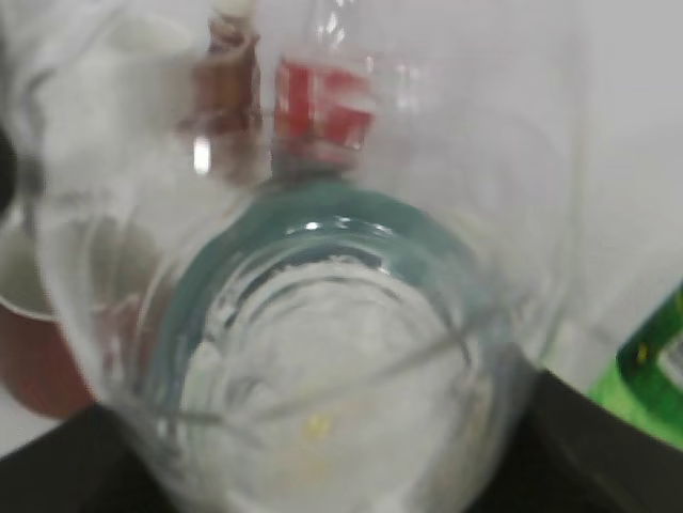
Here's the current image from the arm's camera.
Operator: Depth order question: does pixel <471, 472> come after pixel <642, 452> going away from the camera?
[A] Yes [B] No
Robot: A
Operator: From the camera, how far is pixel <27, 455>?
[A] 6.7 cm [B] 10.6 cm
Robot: A
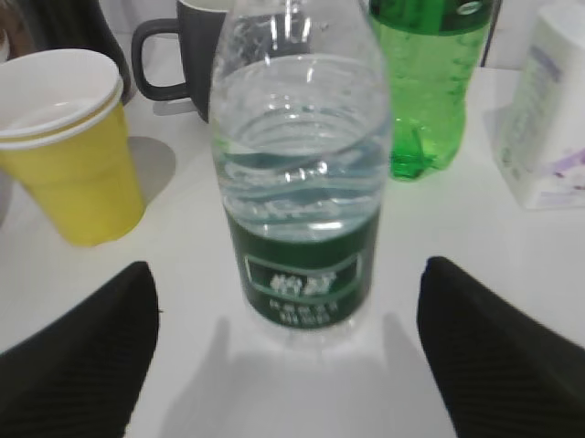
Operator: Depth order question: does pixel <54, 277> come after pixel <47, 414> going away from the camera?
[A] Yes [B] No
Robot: A
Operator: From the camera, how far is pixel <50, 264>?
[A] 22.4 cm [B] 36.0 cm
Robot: A
